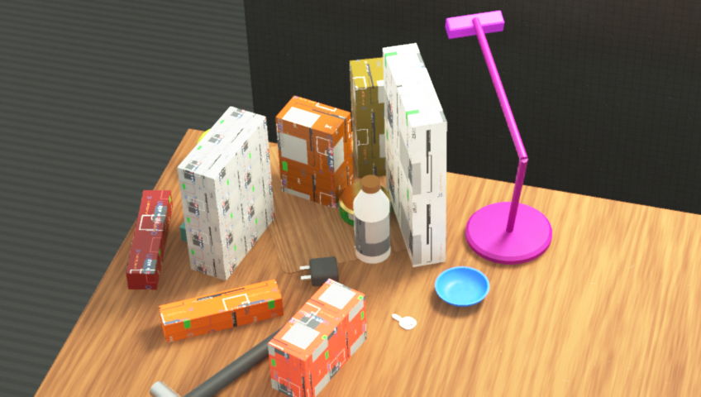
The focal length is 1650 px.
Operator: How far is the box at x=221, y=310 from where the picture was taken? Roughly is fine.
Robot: about 250 cm
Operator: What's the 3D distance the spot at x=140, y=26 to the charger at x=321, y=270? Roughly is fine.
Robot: about 181 cm
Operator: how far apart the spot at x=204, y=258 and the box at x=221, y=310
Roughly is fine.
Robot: about 12 cm
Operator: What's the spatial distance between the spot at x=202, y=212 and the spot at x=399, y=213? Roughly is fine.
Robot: about 34 cm
